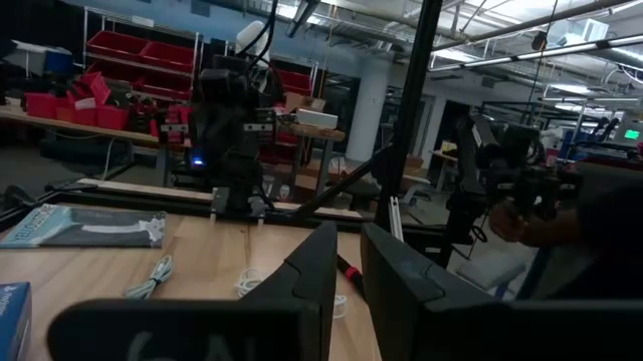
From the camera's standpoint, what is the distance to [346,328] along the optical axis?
464 mm

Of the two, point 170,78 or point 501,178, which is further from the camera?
point 170,78

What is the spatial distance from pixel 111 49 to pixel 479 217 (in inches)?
189.74

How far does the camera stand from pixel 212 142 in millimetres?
483

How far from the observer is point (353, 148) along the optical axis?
5.42m

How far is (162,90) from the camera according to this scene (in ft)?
13.58

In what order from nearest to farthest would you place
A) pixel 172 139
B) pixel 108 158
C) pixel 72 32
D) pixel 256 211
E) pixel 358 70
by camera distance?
pixel 172 139, pixel 256 211, pixel 108 158, pixel 72 32, pixel 358 70

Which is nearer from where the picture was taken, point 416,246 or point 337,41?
point 416,246

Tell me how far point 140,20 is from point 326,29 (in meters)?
2.57

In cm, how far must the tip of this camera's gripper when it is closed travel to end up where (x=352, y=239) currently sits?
71.4

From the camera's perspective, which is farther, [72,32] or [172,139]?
[72,32]

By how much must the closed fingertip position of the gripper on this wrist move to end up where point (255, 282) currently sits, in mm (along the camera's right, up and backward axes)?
(-124, -145, -431)

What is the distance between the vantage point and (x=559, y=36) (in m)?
3.83

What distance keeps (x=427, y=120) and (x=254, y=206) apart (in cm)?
511.8

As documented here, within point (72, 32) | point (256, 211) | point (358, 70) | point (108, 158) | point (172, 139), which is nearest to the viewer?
point (172, 139)

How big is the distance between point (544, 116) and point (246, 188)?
18.428 feet

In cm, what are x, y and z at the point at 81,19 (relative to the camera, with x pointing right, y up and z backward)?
(-313.3, 213.3, -416.2)

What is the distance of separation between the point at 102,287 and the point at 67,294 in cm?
3.8

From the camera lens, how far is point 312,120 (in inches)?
105.84

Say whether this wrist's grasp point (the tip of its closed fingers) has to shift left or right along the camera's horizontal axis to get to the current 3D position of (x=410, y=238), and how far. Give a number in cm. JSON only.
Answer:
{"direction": "right", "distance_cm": 22.6}

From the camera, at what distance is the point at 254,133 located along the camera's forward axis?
53.7 cm

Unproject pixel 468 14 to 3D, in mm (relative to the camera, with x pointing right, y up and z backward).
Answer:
(1843, 2163, -4104)

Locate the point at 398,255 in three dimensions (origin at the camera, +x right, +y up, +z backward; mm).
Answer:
(18, -17, -79)

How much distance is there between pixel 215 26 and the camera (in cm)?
459.7

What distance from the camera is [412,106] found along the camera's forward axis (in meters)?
0.81

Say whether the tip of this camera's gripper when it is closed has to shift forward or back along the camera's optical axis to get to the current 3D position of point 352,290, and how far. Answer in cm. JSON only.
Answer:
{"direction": "forward", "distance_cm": 45.8}
